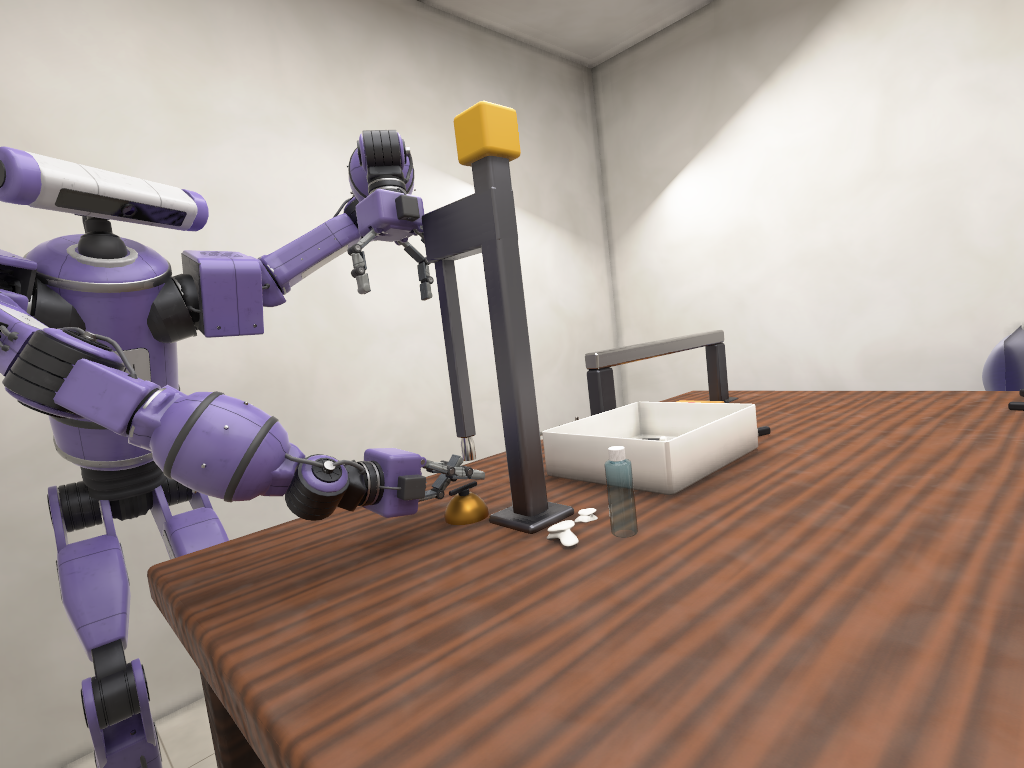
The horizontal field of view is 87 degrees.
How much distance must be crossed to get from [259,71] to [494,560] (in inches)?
75.15

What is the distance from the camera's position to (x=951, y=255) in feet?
6.701

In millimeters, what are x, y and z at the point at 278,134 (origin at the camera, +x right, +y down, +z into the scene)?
(-812, -867, 1870)

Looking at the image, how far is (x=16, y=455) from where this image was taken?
140.8 centimetres

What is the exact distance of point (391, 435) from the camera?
7.099 ft

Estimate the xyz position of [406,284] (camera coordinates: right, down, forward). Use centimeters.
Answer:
(-43.5, -41.0, 221.7)

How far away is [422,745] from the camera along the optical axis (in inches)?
15.49

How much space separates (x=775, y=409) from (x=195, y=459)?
1.355m

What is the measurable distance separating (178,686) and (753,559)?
1.816 m

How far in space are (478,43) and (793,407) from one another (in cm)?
214.6

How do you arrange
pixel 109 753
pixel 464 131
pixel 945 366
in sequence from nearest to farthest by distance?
pixel 464 131
pixel 109 753
pixel 945 366

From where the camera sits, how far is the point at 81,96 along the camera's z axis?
1505 mm

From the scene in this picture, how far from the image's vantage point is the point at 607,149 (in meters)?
3.058

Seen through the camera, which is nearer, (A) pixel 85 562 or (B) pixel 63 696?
(A) pixel 85 562

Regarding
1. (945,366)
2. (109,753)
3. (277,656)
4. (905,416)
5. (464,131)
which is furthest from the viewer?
(945,366)

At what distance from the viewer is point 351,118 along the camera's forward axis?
6.747 ft

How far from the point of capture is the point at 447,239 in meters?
0.851

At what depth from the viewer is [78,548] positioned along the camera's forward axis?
1065 mm

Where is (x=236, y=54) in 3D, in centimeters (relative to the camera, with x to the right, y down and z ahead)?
(-91.1, -109.0, 178.0)

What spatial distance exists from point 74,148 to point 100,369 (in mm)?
1285

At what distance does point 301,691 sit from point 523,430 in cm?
43.3

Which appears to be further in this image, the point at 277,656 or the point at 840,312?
the point at 840,312

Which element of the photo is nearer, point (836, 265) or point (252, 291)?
point (252, 291)
